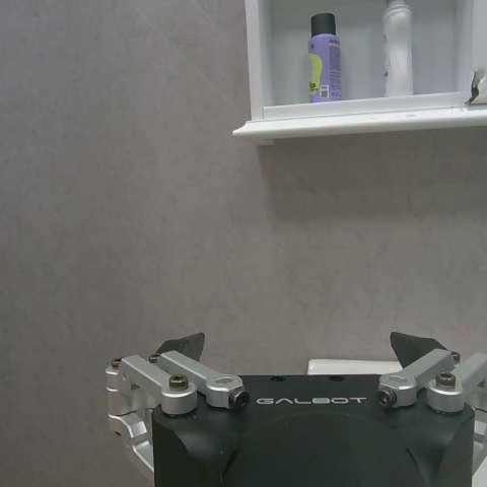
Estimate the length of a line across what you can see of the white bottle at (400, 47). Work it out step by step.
Actual size ≈ 3.4 cm
Edge pixels: (385, 48), (411, 47)
Apparent size = √((411 − 385)² + (48 − 47)²) = 26 px
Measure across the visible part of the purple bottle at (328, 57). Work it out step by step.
Actual size ≈ 3.9 cm
Edge pixels: (310, 57), (339, 57)
Apparent size = 339 − 310 = 29 px
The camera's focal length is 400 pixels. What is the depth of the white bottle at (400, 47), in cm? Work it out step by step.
Depth = focal length × actual size / apparent size = 400 × 3.4 / 26 = 52.3 cm
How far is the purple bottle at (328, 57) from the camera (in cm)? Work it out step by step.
Depth = focal length × actual size / apparent size = 400 × 3.9 / 29 = 53.8 cm
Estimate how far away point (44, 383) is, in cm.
82.9
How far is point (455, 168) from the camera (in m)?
0.602
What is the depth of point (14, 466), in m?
0.894
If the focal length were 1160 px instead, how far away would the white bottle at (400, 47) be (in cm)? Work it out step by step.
Depth = focal length × actual size / apparent size = 1160 × 3.4 / 26 = 151.7 cm
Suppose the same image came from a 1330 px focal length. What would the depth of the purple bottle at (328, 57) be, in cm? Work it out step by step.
Depth = focal length × actual size / apparent size = 1330 × 3.9 / 29 = 178.9 cm
